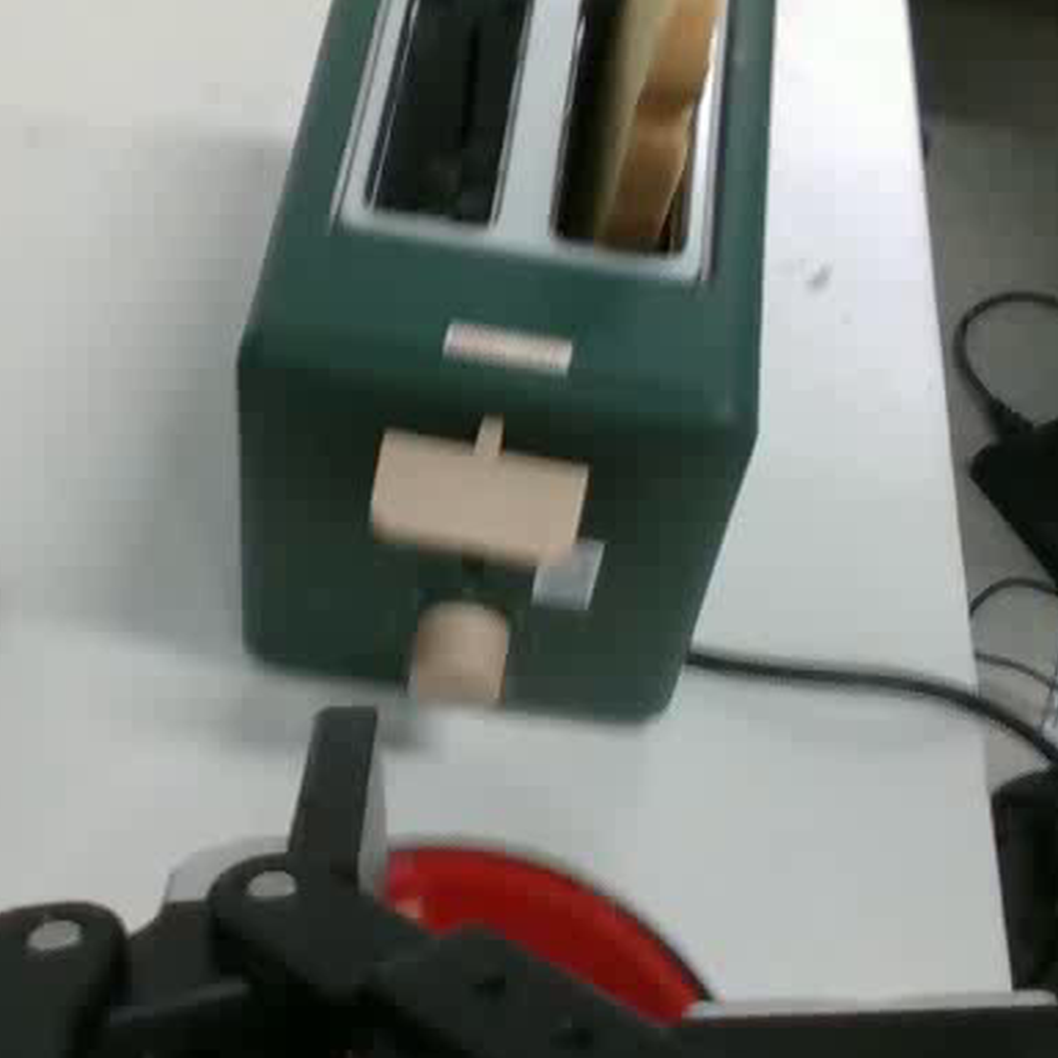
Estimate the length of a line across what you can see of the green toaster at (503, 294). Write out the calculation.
Actual size ≈ 12.1 cm
Edge pixels: (259, 284), (759, 305)
Size in pixels = sqrt((759 - 259)^2 + (305 - 284)^2) = 500 px
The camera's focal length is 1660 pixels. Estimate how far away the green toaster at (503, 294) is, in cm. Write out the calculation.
Depth = focal length * actual size / size in pixels = 1660 * 12.1 / 500 = 40.2 cm
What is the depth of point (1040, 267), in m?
1.39
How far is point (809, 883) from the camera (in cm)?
49.1
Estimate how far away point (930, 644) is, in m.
0.54
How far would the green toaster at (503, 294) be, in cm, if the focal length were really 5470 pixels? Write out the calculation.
Depth = focal length * actual size / size in pixels = 5470 * 12.1 / 500 = 132.4 cm
